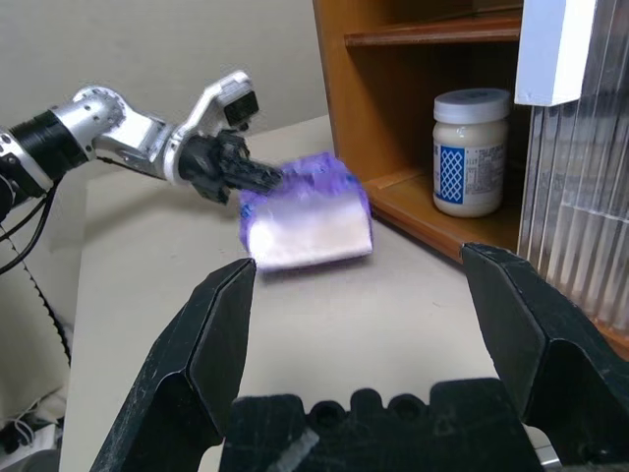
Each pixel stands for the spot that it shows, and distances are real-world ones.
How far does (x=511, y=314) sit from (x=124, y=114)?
38.1 centimetres

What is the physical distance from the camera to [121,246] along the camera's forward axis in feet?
1.123

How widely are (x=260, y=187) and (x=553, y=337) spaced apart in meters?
0.264

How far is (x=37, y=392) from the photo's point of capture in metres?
1.014

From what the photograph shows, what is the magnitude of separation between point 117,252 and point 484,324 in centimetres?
31.9

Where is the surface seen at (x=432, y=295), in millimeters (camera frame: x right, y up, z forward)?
(79, -39, 248)

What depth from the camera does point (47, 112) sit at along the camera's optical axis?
0.337 meters

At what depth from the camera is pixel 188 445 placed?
2.72 inches

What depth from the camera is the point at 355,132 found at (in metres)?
0.349

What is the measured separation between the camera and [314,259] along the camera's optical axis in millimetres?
273

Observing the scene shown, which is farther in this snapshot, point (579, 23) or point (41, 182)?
point (41, 182)

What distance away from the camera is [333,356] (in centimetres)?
20.6

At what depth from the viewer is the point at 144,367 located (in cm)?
6.7

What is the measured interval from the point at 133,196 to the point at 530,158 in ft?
1.412

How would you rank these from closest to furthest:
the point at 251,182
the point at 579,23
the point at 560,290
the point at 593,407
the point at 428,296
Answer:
the point at 593,407 → the point at 579,23 → the point at 560,290 → the point at 428,296 → the point at 251,182

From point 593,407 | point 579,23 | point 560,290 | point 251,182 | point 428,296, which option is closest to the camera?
point 593,407

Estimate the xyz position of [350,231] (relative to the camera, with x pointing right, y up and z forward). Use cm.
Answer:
(2.7, 0.3, 26.6)

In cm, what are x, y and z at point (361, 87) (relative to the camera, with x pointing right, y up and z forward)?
(4.4, 13.0, 33.7)

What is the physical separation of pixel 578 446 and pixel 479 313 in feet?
0.120

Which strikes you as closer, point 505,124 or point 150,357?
point 150,357

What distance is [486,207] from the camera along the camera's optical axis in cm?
27.5

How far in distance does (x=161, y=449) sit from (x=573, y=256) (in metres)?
0.196

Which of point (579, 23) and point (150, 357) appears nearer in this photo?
point (150, 357)
